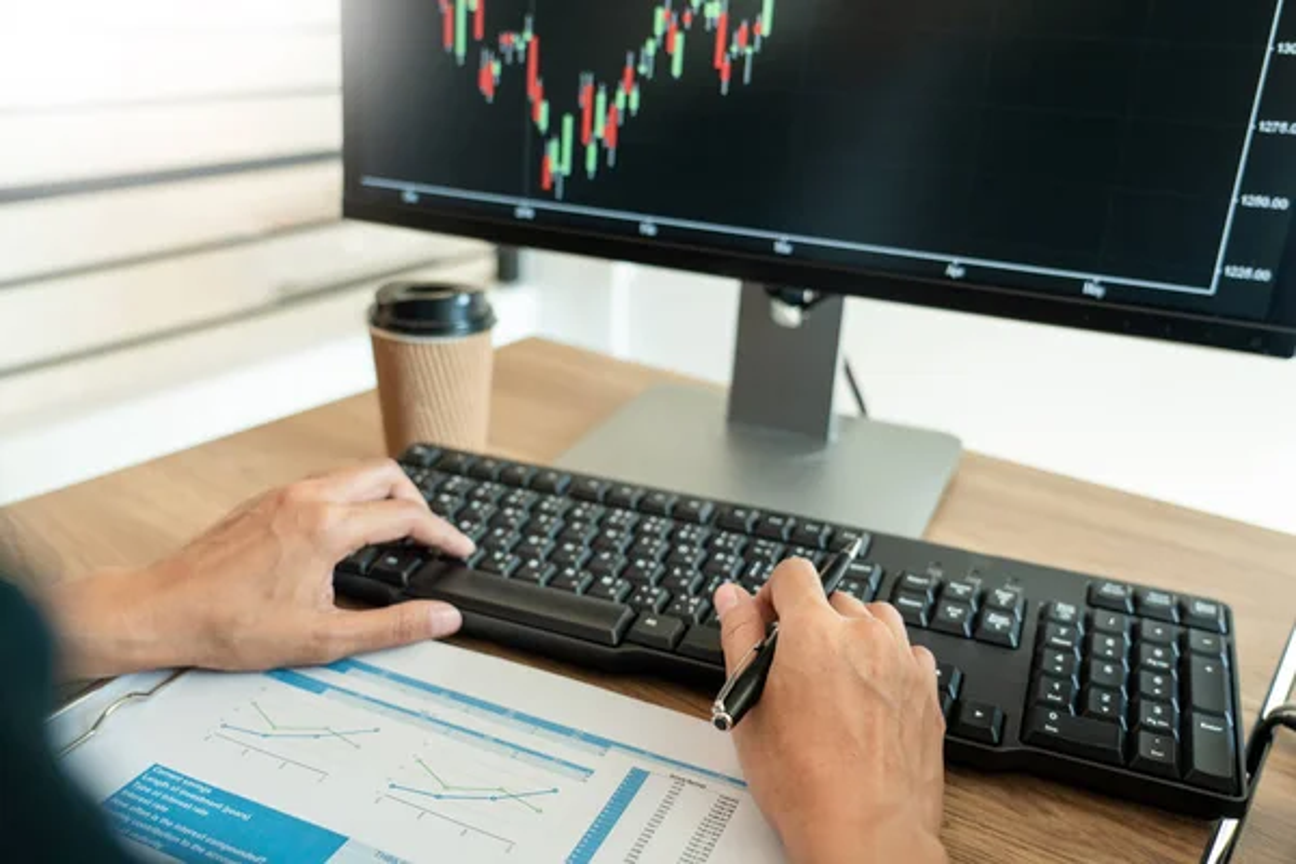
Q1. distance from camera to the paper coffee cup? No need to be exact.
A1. about 115 cm

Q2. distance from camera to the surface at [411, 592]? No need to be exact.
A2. about 99 cm

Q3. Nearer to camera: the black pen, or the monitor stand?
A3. the black pen

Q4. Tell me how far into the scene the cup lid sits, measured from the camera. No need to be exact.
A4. about 114 cm

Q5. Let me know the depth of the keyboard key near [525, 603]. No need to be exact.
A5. about 97 cm

